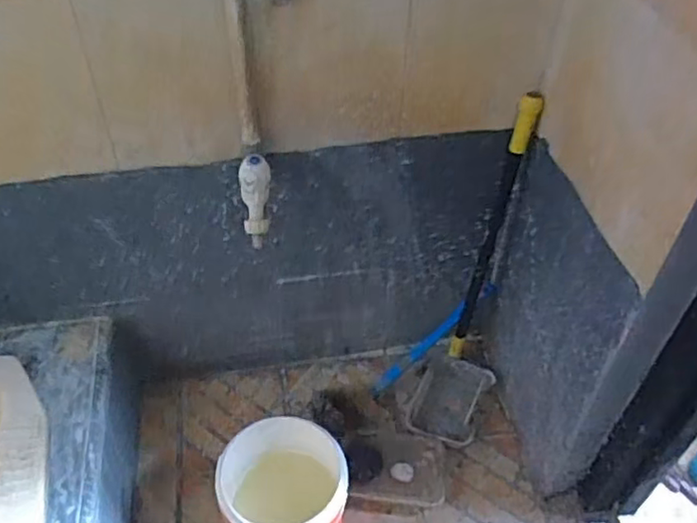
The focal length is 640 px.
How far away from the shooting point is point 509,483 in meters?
1.053

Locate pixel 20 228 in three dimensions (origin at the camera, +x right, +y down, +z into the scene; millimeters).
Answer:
(-477, -48, 900)

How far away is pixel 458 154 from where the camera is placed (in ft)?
3.153

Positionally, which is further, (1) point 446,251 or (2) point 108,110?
(1) point 446,251

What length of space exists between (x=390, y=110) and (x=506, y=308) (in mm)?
426

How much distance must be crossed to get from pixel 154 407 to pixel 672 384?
0.809 metres

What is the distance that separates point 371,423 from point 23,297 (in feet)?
1.998

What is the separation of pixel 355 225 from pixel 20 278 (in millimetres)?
531

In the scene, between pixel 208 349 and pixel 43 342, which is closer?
pixel 43 342

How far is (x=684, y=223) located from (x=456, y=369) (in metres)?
0.593

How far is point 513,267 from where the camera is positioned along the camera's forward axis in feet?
3.483

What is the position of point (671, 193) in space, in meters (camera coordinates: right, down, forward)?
(0.317, -0.066, 0.662)

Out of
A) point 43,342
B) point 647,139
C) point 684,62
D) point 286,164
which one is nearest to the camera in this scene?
point 684,62

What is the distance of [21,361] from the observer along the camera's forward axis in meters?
0.956

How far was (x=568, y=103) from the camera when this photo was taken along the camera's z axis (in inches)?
32.97

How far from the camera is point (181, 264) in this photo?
1.009 meters

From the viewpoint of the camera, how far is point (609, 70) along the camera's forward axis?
748mm

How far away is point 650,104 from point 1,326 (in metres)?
0.976

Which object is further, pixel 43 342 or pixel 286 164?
pixel 43 342

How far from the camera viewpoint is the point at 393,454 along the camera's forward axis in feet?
3.484

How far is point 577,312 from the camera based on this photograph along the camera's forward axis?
859mm

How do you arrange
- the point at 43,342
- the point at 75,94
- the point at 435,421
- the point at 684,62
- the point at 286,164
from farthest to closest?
the point at 435,421 → the point at 43,342 → the point at 286,164 → the point at 75,94 → the point at 684,62

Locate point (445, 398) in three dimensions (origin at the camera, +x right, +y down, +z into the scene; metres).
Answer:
(0.172, 0.245, 1.147)
